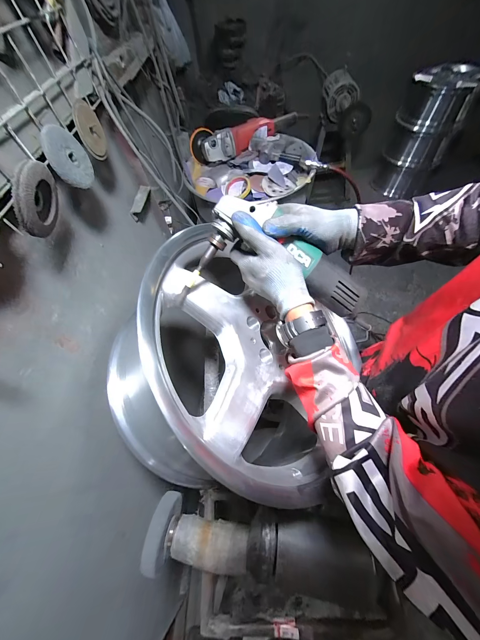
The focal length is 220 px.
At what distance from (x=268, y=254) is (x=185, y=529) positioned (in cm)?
49.7

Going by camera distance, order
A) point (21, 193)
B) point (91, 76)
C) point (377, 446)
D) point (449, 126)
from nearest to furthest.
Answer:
point (377, 446) → point (21, 193) → point (91, 76) → point (449, 126)

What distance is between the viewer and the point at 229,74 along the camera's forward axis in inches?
57.04

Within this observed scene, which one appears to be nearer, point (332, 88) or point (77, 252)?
point (77, 252)

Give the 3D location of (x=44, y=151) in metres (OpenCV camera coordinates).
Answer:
(-0.290, -0.250, 0.333)

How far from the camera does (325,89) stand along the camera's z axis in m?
1.303

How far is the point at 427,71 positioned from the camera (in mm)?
1314

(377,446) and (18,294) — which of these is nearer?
(377,446)

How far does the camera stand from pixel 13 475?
0.336m

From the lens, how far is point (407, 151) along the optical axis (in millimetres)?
1599

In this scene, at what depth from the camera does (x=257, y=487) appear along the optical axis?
28.0 cm

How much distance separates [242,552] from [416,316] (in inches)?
19.09

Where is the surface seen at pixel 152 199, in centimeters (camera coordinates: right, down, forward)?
(-28.2, -39.0, 72.3)

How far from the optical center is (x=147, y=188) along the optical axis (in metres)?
0.680

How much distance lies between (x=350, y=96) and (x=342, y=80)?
121 mm

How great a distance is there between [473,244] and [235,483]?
1.460 feet

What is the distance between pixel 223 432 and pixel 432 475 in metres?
0.214

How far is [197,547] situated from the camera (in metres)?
0.394

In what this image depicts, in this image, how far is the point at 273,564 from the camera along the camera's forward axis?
1.192 feet

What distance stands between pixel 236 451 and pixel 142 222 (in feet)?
2.245

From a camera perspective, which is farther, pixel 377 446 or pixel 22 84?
pixel 22 84

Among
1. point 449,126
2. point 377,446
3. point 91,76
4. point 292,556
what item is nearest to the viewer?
point 377,446

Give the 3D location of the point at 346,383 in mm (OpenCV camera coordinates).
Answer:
(124, 74, 261)
